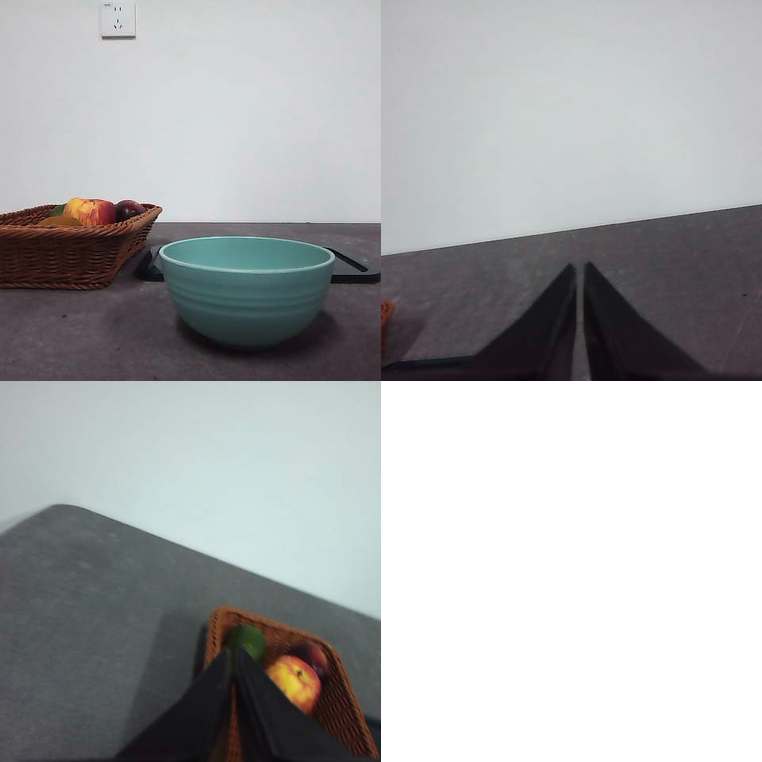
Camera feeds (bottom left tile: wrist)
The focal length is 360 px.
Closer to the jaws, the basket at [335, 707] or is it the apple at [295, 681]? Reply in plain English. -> Checking the basket at [335, 707] against the apple at [295, 681], the one nearer my gripper is the apple.
